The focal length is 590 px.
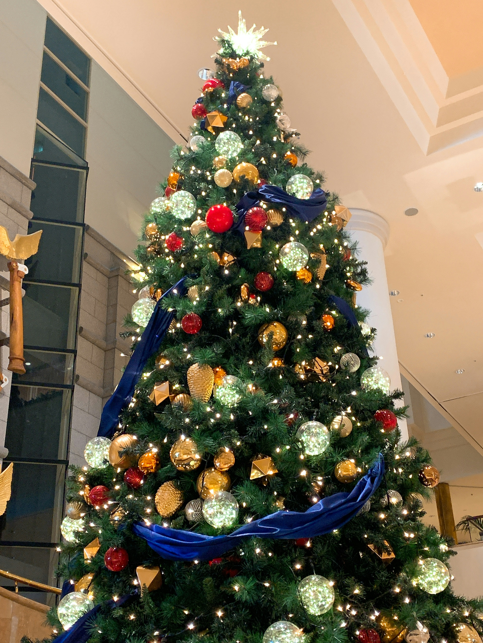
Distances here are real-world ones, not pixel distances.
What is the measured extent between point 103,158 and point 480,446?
10894 mm

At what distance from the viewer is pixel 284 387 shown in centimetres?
213

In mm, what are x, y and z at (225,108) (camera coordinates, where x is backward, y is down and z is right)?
(-3018, -1082, -83)

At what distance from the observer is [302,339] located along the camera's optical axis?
2.32 m

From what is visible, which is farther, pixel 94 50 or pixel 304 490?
pixel 94 50

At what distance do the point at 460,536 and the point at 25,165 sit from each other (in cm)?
1377

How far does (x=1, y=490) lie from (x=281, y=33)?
14.3ft

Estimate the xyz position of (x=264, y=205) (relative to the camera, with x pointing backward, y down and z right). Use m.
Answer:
(-2.53, -0.49, 0.10)

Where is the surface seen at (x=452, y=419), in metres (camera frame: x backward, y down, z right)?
(-12.27, 2.03, 4.36)

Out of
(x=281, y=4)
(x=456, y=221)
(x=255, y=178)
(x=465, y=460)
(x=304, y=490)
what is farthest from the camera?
(x=465, y=460)

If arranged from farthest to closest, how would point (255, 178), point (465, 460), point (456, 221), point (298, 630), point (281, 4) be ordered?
point (465, 460)
point (456, 221)
point (281, 4)
point (255, 178)
point (298, 630)

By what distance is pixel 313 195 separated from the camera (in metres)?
2.72

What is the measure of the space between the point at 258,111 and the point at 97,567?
2183 mm

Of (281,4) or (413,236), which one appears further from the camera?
(413,236)

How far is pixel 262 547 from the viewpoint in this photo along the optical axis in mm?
1789

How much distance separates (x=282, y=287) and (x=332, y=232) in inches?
19.2

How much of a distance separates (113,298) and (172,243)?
538 cm

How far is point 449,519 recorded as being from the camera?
15.9m

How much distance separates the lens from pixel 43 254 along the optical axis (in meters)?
6.97

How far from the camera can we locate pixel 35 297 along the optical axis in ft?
22.2

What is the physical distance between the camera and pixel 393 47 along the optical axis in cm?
476

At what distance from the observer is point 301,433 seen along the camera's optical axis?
198 cm

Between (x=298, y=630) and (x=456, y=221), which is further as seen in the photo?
(x=456, y=221)
